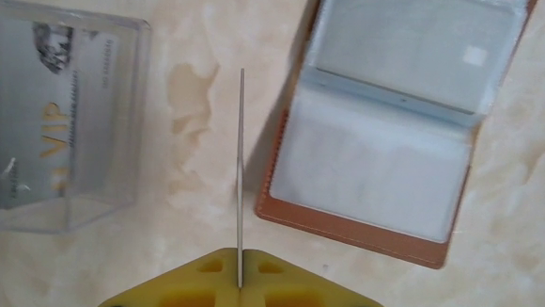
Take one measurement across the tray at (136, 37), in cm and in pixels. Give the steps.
Real span ≈ 13.4 cm
Opposite edges: (30, 232), (48, 6)
Span in the image = √((48 - 30)² + (232 - 6)²) = 227 px
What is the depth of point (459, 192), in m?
0.190
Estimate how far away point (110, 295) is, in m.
0.232
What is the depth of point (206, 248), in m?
0.222
